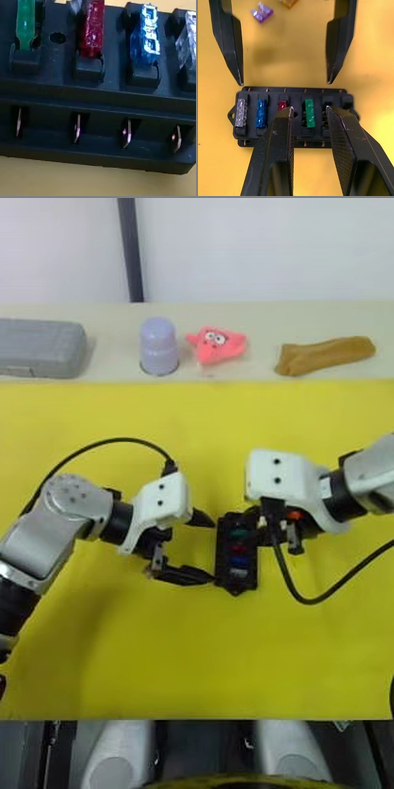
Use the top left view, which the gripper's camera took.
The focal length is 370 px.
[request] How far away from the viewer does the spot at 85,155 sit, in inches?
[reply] 4.6 inches.
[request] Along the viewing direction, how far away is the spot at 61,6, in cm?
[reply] 12.0 centimeters.
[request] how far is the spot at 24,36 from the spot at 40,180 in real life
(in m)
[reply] 0.045 meters.
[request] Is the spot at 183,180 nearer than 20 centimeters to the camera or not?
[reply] Yes.
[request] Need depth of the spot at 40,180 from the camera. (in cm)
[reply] 11.5 centimeters.
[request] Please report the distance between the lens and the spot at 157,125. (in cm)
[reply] 11.5 centimeters.
